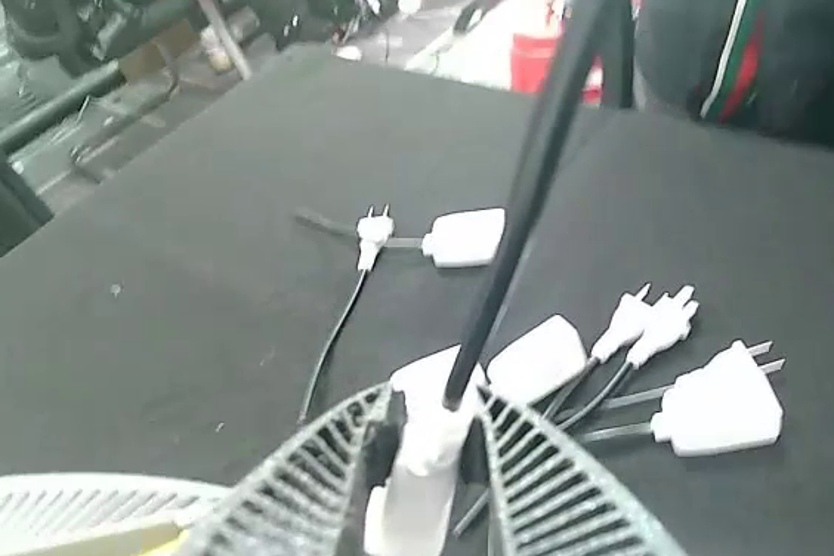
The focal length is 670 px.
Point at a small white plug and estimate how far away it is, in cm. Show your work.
Pixel: (672, 314)
Opposite edges: (650, 358), (689, 285)
Apparent span = sqrt((689 - 650)^2 + (358 - 285)^2) = 83 px
True span ≈ 4.6 cm
Distance from the camera = focal length * true span / apparent span = 670 * 4.6 / 83 = 37.1 cm
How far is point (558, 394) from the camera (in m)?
0.353
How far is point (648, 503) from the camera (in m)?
0.309
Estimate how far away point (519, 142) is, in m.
0.498
